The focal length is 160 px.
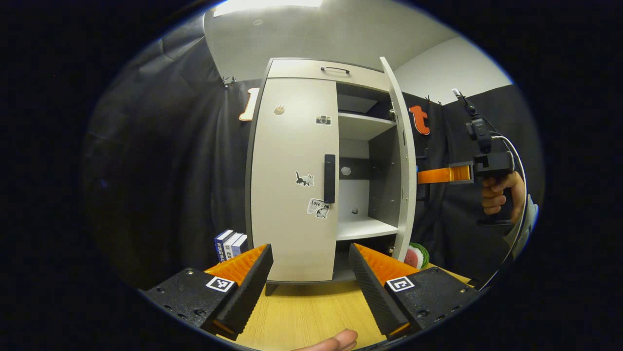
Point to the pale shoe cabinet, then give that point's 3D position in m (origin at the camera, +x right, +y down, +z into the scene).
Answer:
(292, 73), at (-0.067, -0.426, 0.437)

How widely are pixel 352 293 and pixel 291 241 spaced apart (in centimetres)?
39.1

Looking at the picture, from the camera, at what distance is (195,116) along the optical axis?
55.8 centimetres

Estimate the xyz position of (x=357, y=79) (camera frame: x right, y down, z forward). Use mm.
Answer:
(177, -425, 463)

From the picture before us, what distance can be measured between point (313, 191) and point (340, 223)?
0.309m

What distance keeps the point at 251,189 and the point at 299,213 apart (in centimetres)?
15.0

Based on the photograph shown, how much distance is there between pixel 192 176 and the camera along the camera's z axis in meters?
0.620

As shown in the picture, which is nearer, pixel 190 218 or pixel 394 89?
pixel 394 89

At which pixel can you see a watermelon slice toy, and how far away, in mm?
[416,255], 544 mm

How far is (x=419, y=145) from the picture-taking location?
2.719 feet

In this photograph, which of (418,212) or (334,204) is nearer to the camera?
(334,204)

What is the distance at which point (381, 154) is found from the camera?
2.032 feet

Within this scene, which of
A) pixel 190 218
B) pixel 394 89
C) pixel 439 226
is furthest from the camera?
pixel 439 226

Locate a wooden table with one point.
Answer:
[302, 317]

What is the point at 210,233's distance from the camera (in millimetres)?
724

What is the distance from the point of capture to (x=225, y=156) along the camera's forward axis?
0.820 m

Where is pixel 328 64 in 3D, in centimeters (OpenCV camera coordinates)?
(7.0, -51.1, 45.9)

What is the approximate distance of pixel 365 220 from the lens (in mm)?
661

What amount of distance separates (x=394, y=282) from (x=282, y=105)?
1.653 feet

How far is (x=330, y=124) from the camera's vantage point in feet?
1.430
